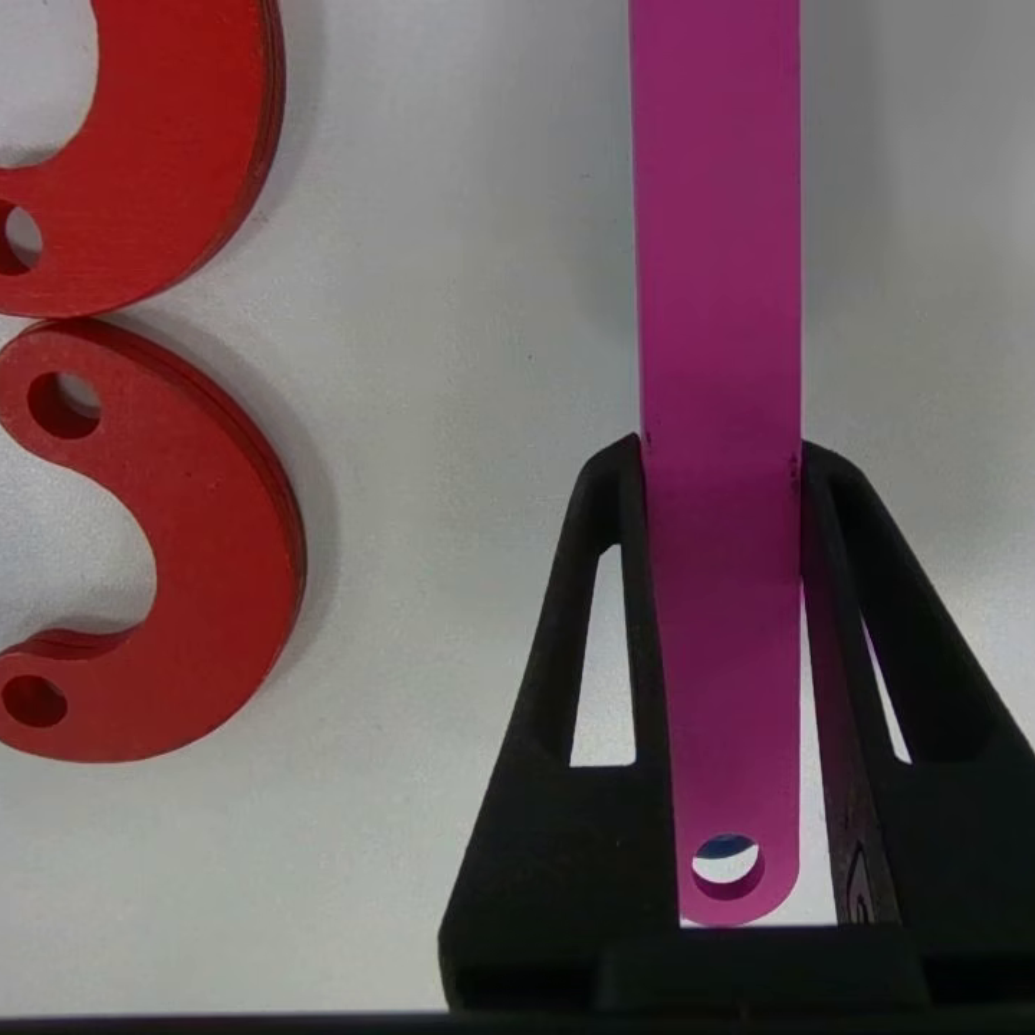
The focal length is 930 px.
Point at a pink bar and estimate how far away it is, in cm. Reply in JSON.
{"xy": [716, 288], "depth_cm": 11.1}
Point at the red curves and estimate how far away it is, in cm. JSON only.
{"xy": [161, 532], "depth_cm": 13.5}
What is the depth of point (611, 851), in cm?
7.2
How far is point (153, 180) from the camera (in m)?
0.119
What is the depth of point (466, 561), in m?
0.147
